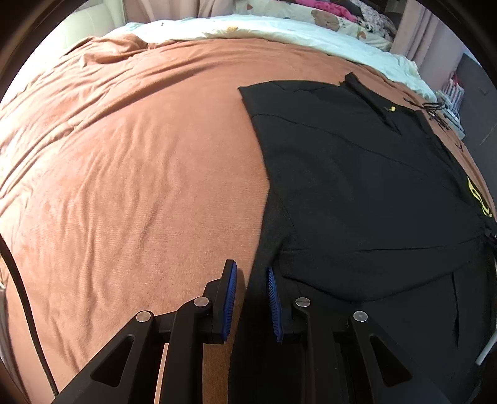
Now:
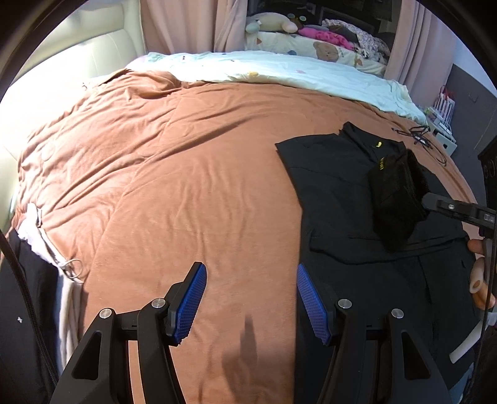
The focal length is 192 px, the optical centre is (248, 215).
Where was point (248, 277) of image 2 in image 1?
hidden
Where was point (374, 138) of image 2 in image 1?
[386, 101]
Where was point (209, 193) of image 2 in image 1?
[119, 164]
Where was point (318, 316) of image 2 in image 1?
on the gripper
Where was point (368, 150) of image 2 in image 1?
[382, 111]
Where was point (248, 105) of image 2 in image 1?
[216, 55]
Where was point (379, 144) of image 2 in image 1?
[392, 108]
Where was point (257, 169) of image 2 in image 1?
[203, 122]
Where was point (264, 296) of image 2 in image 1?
hidden
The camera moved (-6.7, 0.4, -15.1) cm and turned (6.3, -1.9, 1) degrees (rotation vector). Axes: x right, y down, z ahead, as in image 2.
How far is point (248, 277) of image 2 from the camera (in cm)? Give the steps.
In image 1: hidden, so can't triangulate
Depth ≈ 25.1 cm
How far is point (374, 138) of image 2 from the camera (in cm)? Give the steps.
In image 1: (386, 101)
Lens distortion: too large to triangulate
Depth ≈ 46.5 cm
